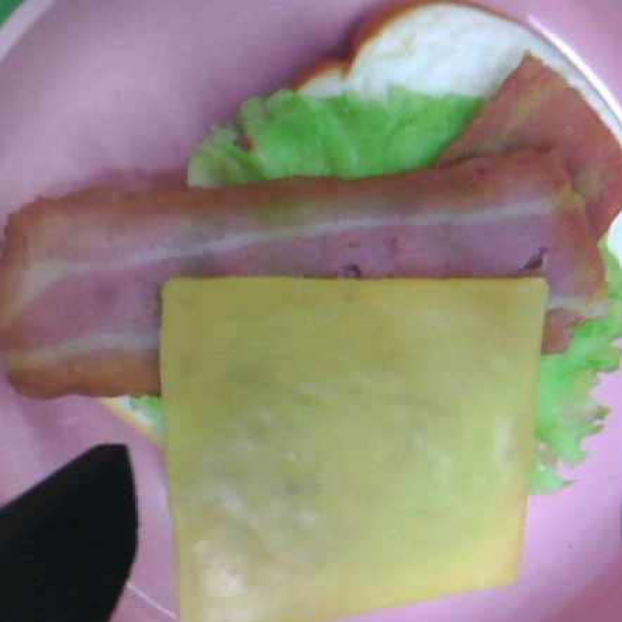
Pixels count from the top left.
In the pointing direction, the distance still to close between the jaws and the lettuce at (x=284, y=134) is 54 mm.
The left-right offset of the lettuce at (x=284, y=134) with respect to the end effector is 20 mm left.
To face the lettuce at (x=284, y=134) head-on, the arm should shift in its camera frame up.
Relative to the jaws, the side-to-side position of the cheese square at (x=349, y=415) is 6 mm left.
